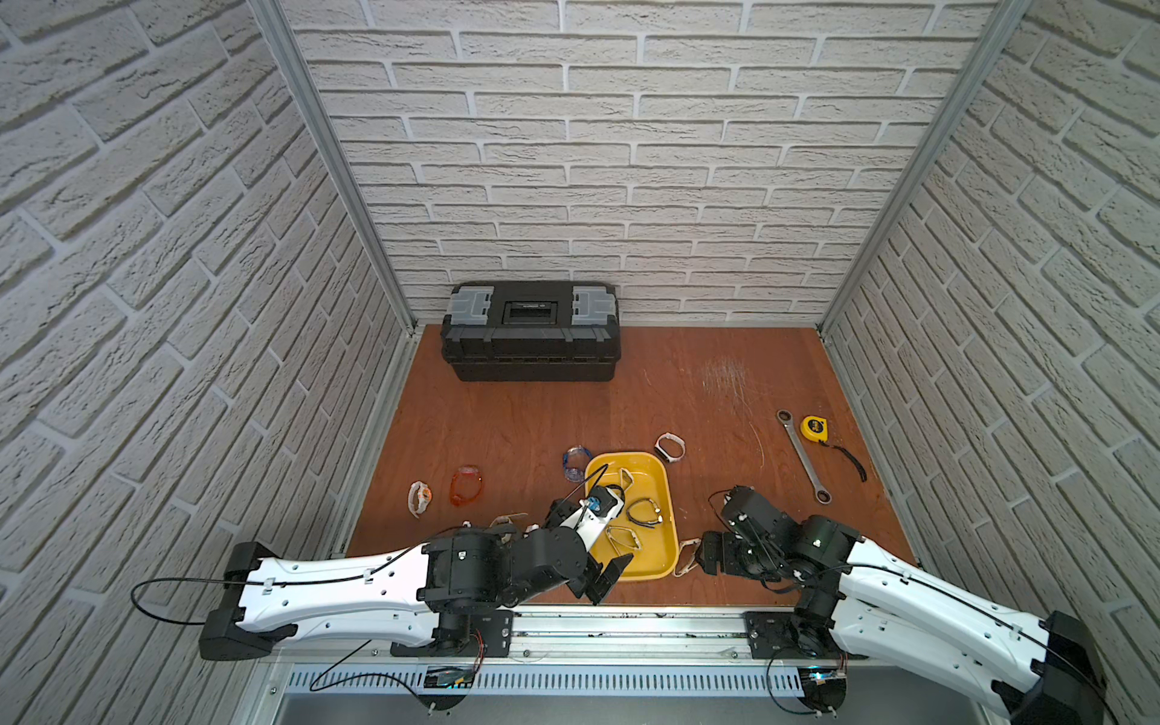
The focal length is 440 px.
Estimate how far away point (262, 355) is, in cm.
71.7
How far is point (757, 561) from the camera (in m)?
0.667
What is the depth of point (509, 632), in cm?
75.2
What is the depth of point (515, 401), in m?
1.065
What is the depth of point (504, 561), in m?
0.506
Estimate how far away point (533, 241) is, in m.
1.075
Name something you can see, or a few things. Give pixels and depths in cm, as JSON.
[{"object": "black plastic toolbox", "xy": [493, 331], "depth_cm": 97.8}, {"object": "yellow tape measure", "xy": [815, 428], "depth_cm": 99.5}, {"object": "silver ratchet wrench", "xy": [785, 416], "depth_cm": 104.0}]
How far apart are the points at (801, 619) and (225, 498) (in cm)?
88.3
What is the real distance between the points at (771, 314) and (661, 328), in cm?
32.2
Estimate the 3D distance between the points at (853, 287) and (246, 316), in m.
1.291
